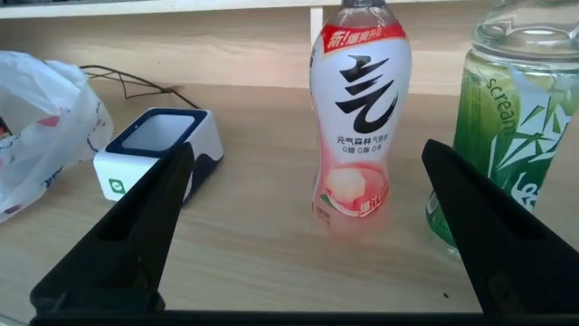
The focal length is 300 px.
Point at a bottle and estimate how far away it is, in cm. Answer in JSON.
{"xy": [360, 62], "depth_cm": 16.8}
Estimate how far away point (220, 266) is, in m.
0.25
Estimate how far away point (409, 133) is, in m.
0.40
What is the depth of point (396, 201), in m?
0.30
